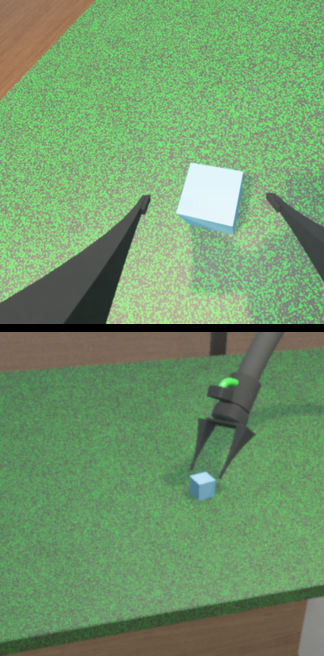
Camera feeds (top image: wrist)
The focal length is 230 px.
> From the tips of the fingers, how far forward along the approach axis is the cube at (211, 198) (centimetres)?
0.6 cm.
